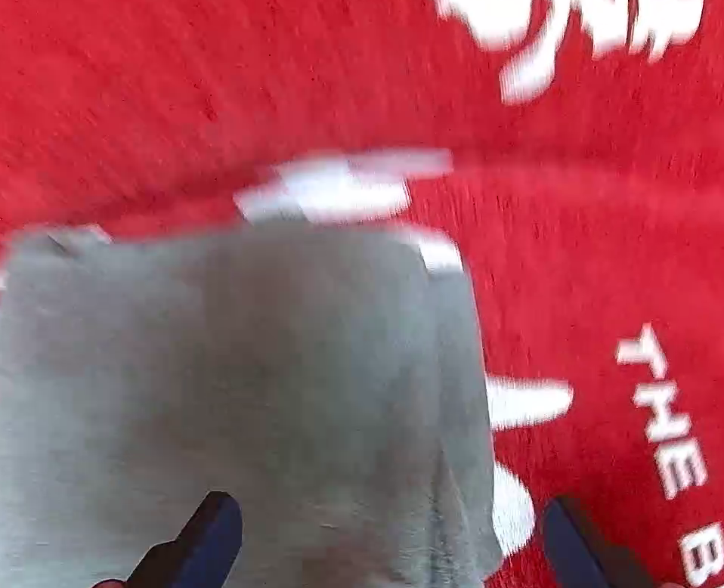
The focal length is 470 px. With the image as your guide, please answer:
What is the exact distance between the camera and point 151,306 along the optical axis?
8.75 inches

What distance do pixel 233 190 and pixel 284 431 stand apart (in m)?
0.17

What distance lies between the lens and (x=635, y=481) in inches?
7.82

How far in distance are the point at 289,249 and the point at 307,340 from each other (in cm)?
5.3

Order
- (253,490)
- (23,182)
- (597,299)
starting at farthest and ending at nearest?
(597,299)
(23,182)
(253,490)

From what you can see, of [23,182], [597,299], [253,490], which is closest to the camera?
[253,490]

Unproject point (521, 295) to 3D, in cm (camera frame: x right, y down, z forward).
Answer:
(9.1, -0.1, 25.7)

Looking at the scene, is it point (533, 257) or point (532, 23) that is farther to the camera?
point (533, 257)

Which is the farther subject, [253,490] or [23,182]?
[23,182]

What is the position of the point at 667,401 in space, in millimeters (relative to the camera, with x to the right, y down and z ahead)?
(178, 56, 225)

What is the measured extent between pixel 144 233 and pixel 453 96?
0.20m

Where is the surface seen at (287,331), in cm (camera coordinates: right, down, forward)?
(-3.4, 1.7, 21.5)

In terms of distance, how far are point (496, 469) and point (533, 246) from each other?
0.468 ft

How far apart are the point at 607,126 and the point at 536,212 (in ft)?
0.29

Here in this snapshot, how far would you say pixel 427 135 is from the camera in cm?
27.5

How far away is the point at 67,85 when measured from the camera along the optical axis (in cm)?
17.9

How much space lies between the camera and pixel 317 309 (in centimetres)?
22.1

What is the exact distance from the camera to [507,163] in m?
0.31

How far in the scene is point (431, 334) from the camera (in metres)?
0.22

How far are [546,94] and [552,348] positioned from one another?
0.15 metres

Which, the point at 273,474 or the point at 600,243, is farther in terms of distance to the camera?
the point at 600,243

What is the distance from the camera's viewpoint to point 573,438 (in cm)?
21.1

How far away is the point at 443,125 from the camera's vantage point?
0.27 metres
